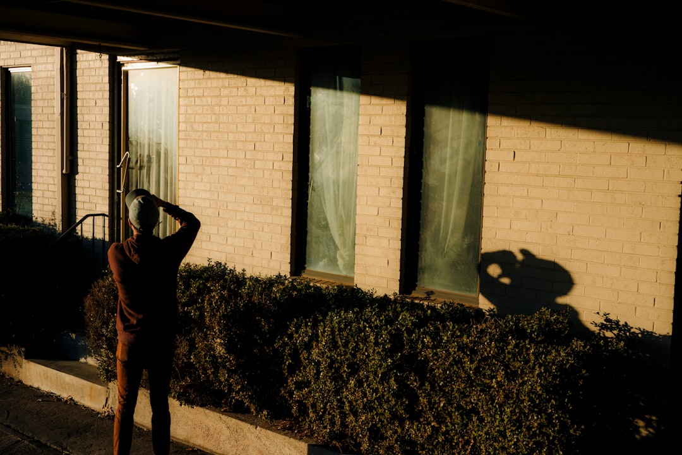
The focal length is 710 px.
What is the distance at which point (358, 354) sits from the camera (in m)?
5.14

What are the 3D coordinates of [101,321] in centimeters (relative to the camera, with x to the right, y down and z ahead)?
(-229, 89, 681)

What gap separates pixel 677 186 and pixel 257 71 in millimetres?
4336

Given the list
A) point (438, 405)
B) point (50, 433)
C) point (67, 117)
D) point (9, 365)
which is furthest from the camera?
point (67, 117)

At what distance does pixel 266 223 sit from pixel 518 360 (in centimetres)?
368

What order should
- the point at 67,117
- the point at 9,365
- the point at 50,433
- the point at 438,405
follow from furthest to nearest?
the point at 67,117, the point at 9,365, the point at 50,433, the point at 438,405

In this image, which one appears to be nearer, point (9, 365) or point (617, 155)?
point (617, 155)

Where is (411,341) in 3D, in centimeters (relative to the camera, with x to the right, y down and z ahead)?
(50, 81, 507)

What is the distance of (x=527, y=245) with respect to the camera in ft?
19.3

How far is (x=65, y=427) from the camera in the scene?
21.4 feet

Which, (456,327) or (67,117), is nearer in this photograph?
(456,327)

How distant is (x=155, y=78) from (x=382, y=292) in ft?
13.9

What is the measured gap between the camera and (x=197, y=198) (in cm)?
823

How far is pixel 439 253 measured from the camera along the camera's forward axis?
6.69 m

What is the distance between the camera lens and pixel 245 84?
303 inches

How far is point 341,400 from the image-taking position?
5207mm

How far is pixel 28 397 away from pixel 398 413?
4385mm

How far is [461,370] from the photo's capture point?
4738 millimetres

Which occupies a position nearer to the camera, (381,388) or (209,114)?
(381,388)

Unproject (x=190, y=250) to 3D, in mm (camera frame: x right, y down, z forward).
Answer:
(-1775, 272, 8414)

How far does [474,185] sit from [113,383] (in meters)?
3.85

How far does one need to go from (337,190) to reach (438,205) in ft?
3.92

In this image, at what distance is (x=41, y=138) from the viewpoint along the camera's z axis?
10.1m
